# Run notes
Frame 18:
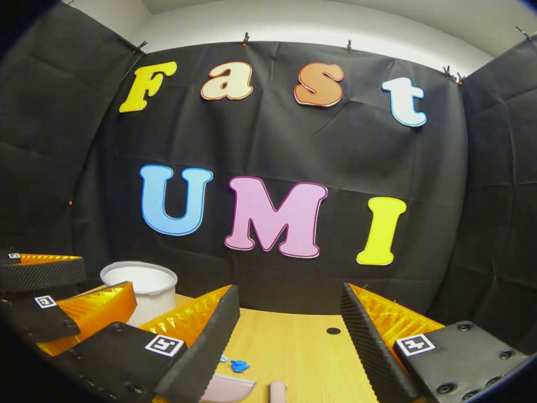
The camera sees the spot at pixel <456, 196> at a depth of 87.8 cm.
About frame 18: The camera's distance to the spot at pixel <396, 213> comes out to 92.5 cm.
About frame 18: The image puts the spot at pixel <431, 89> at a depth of 89.6 cm.
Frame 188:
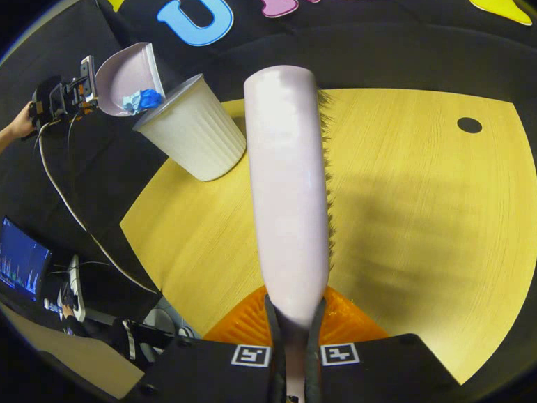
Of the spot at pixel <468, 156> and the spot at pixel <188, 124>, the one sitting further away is the spot at pixel <188, 124>.
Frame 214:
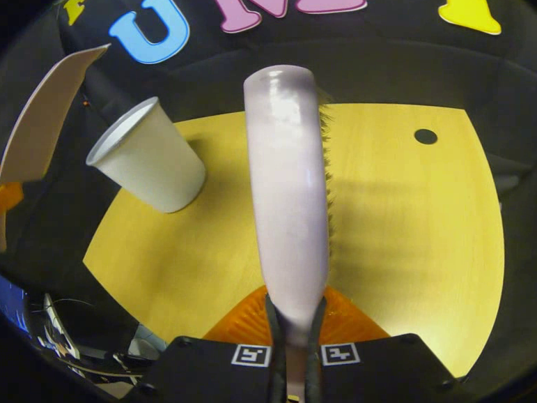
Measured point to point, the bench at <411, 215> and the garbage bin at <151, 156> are 46.6 cm apart.
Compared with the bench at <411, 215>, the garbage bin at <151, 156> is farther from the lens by 6.8 cm.
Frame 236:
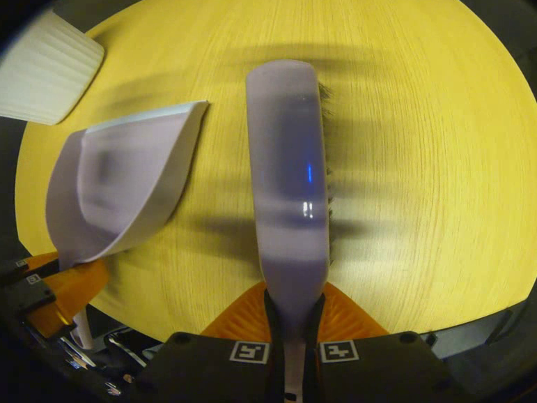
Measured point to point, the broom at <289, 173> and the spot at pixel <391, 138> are 9.0 cm apart.
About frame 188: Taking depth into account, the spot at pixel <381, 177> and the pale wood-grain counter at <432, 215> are 10.9 cm apart.
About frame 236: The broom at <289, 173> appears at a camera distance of 9.6 cm.
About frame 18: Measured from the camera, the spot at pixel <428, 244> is 90.0 cm away.
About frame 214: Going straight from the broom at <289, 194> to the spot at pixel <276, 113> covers 4.2 cm.
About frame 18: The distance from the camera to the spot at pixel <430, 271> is 90.0 cm.
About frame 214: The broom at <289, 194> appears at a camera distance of 9.8 cm.
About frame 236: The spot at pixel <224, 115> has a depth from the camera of 15.6 cm.
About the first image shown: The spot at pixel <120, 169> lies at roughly 104.2 cm from the camera.
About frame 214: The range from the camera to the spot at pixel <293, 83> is 9.1 cm.
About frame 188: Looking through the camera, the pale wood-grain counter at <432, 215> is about 24.6 cm away.
